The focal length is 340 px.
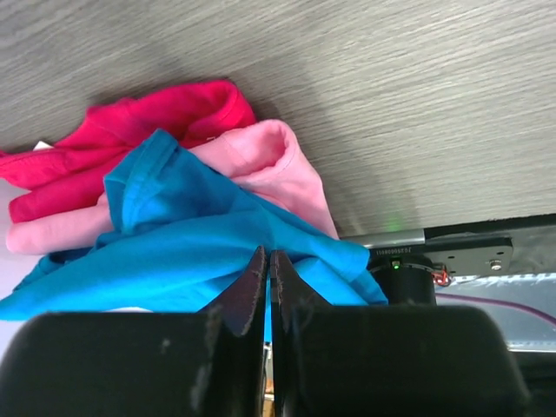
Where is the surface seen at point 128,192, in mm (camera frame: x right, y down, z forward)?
(-76, -9, 171)

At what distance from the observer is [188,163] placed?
17.8 cm

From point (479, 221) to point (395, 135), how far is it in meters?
0.133

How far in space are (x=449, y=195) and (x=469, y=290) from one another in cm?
20.7

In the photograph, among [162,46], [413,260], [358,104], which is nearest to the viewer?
[162,46]

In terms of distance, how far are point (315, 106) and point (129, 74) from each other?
10.2cm

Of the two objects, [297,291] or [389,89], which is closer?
[297,291]

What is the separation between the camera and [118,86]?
19.1 cm

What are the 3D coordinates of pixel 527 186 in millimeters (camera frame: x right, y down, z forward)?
(172, -17, 233)

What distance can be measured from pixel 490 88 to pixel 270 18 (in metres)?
0.113

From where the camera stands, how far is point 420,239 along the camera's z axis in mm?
316

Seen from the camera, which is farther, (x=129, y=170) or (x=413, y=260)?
(x=413, y=260)

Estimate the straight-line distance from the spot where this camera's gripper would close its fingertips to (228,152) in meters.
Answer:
0.064

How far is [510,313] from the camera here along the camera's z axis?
0.467m

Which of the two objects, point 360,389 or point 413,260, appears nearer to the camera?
point 360,389

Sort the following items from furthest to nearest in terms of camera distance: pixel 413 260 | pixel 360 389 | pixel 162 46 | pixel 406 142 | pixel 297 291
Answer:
pixel 413 260 > pixel 406 142 > pixel 162 46 > pixel 297 291 > pixel 360 389

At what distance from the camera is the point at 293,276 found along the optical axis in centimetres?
10.7

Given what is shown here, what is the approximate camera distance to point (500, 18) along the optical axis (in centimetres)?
13.9

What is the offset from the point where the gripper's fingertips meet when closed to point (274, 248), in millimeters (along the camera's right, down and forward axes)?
(1, -1, 7)

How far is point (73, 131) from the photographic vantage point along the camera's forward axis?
0.751 feet

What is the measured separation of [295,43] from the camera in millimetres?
158

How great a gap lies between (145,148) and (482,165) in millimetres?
205

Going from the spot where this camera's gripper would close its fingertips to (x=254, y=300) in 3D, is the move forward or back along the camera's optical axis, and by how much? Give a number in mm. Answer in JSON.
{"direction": "back", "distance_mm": 63}

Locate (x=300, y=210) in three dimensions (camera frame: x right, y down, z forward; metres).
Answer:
(0.014, 0.000, 0.224)

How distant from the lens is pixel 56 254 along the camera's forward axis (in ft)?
0.833

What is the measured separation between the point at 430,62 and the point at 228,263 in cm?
13.4

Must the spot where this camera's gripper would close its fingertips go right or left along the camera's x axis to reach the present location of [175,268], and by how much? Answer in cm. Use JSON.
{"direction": "left", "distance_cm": 4.5}
